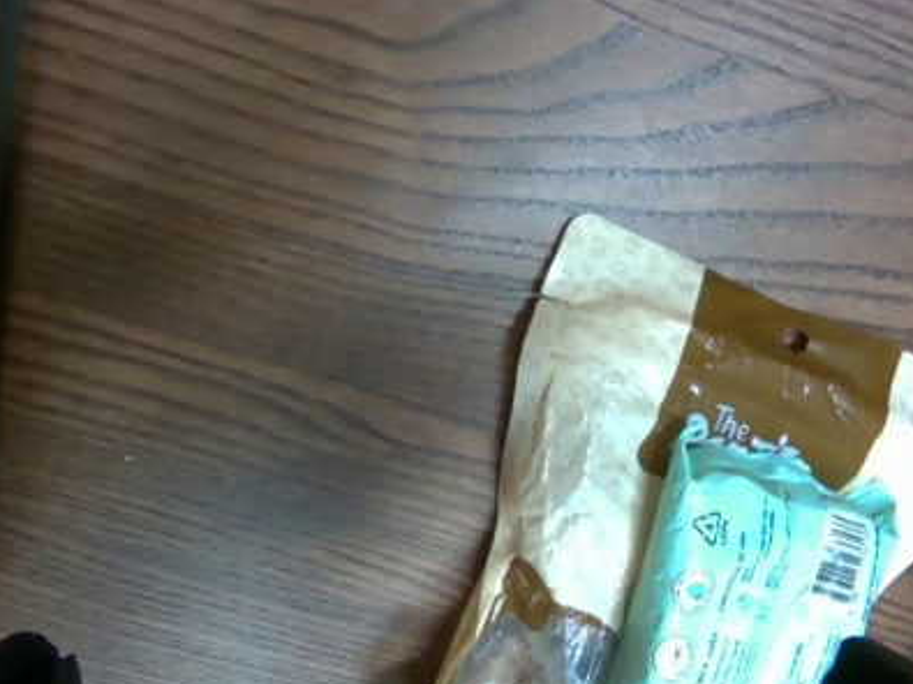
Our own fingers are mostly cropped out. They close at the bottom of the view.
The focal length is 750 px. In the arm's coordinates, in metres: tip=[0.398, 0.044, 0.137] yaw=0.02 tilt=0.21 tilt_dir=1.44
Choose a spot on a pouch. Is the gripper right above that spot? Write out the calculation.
Pouch: at (609, 435)
Spot straight below the gripper: (407, 406)
Gap right in the image: about 0.056 m
Gap up in the image: about -0.002 m
Image right, in the arm's axes = (cos(yaw), sin(yaw)) = (cos(0.02), sin(0.02)) = (1.000, 0.020)
Image up, in the arm's axes = (-sin(yaw), cos(yaw)) = (-0.020, 1.000)
Move = gap right * image right + gap up * image up = 0.056 * (1.000, 0.020) + (-0.002) * (-0.020, 1.000) = (0.056, -0.001) m
Goal = tip + move = (0.398, 0.044) + (0.056, -0.001) = (0.454, 0.043) m
Length of the move = sqrt(0.056^2 + (-0.001)^2) = 0.056 m
Lined up (within 0.02 m)? 0.056 >= 0.02, so no
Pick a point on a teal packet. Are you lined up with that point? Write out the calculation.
Teal packet: at (745, 643)
Spot straight below the gripper: (407, 406)
Gap right in the image: about 0.093 m
Gap up in the image: about -0.056 m
Image right, in the arm's axes = (cos(yaw), sin(yaw)) = (cos(0.02), sin(0.02)) = (1.000, 0.020)
Image up, in the arm's axes = (-sin(yaw), cos(yaw)) = (-0.020, 1.000)
Move = gap right * image right + gap up * image up = 0.093 * (1.000, 0.020) + (-0.056) * (-0.020, 1.000) = (0.094, -0.054) m
Goal = tip + move = (0.398, 0.044) + (0.094, -0.054) = (0.492, -0.010) m
Length of the move = sqrt(0.094^2 + (-0.054)^2) = 0.108 m
Lined up (within 0.02 m)? 0.108 >= 0.02, so no
